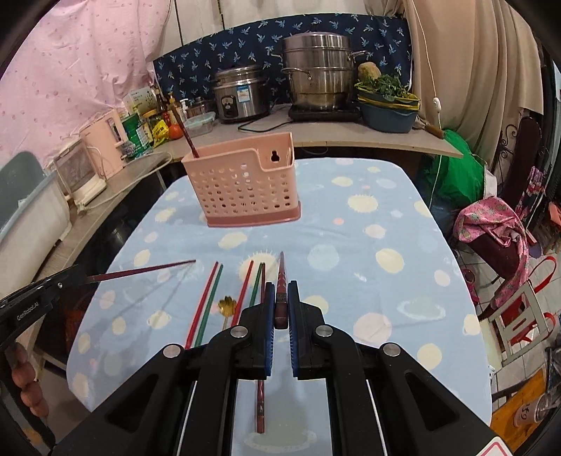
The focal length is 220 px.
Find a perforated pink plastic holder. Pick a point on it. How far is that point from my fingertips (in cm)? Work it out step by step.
Where the fingertips would meet: pixel (283, 295), depth ~ 12.9 cm
Perforated pink plastic holder: pixel (242, 184), depth ~ 34.6 cm
Ahead = object depth - fingertip depth = 34.6 - 12.9 = 21.7 cm
Right of the fingertips ~ -6.6 cm
Down from the fingertips ~ -12.0 cm
Total distance = sqrt(ahead**2 + right**2 + down**2) = sqrt(21.7**2 + (-6.6)**2 + (-12.0)**2) = 25.7 cm
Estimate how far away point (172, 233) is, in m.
0.427
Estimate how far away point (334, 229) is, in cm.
36.2
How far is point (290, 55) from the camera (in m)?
0.603
